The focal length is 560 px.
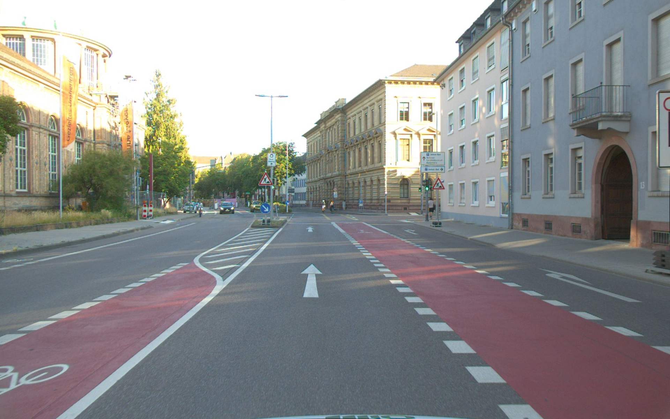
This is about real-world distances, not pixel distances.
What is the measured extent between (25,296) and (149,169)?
61.3 metres

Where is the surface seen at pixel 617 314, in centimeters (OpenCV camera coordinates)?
(390, 146, 793)

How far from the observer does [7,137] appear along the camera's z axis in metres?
19.6

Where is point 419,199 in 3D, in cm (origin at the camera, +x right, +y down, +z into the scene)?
(1019, -76, 7298)

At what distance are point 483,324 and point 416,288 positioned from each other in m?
2.94

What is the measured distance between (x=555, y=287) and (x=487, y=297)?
2.00 m

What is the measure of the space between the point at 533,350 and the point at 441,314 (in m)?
1.95

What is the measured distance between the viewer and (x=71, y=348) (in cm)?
574

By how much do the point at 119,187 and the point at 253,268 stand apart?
3273 centimetres

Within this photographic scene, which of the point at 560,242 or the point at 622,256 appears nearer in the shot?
the point at 622,256

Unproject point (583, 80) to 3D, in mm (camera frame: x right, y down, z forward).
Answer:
(9794, -4802, 22664)

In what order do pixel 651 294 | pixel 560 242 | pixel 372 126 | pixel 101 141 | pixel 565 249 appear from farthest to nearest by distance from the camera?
pixel 372 126 → pixel 101 141 → pixel 560 242 → pixel 565 249 → pixel 651 294

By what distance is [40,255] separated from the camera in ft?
56.7

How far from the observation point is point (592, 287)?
10560mm

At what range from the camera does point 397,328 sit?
6.81m

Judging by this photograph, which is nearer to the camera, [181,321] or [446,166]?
[181,321]

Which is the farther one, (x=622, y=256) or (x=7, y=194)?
(x=7, y=194)

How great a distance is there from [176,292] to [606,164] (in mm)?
18283

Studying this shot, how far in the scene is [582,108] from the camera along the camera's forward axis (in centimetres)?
2073

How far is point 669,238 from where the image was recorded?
1729cm

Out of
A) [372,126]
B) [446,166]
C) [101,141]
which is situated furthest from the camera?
[372,126]

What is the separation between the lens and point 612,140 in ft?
67.1

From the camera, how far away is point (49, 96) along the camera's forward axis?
42.1 meters
